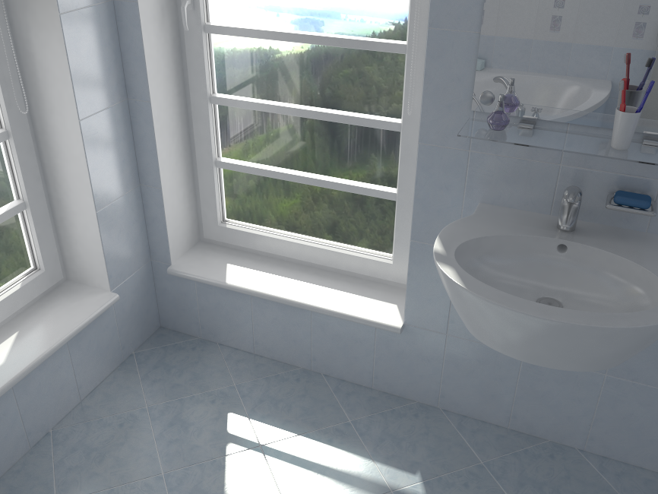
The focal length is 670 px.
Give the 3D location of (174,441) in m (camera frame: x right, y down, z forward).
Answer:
(-0.53, 0.67, 2.31)

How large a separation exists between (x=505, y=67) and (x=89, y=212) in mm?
1461

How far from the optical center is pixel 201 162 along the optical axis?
2.62 m

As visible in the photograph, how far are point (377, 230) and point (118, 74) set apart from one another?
3.48ft

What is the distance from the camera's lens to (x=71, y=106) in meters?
2.15

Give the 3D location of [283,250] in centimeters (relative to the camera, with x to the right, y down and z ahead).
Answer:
(-18, 1, 266)

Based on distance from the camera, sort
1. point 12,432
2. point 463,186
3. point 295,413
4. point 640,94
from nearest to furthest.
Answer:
point 640,94
point 463,186
point 12,432
point 295,413

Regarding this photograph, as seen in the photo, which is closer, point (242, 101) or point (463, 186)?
point (463, 186)

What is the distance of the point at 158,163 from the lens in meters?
2.45

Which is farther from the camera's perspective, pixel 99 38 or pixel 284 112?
pixel 284 112

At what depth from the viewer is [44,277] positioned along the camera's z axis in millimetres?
2427

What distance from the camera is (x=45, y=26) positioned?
204 cm

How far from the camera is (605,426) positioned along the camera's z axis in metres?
2.22

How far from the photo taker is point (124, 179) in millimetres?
2447

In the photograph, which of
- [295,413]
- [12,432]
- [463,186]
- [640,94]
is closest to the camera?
[640,94]

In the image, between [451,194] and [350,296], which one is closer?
[451,194]

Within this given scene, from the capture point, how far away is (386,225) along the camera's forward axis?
2.44 metres

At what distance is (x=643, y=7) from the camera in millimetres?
1626

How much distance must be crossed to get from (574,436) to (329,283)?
101cm

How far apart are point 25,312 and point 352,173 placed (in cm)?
127

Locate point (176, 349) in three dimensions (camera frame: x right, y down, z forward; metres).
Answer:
(-0.62, 0.42, 2.74)

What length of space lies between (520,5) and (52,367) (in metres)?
1.85

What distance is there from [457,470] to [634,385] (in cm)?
61
